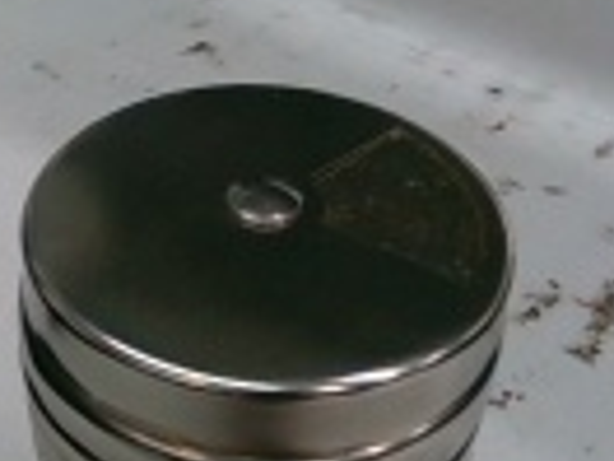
- Verify: the spot at pixel (430, 309) has smaller depth from the camera than the spot at pixel (206, 20).
= Yes.
- Distance from camera to the upright steel can at pixel (253, 398): does it exceed 30 mm? (Use 'N/A' if it's out of view.)
= Yes.
- Could you tell me how far apart the spot at pixel (369, 258) and the spot at pixel (393, 267) really are (mm)? Just the number.
= 2
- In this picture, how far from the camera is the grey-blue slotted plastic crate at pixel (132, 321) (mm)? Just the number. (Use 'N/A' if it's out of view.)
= N/A
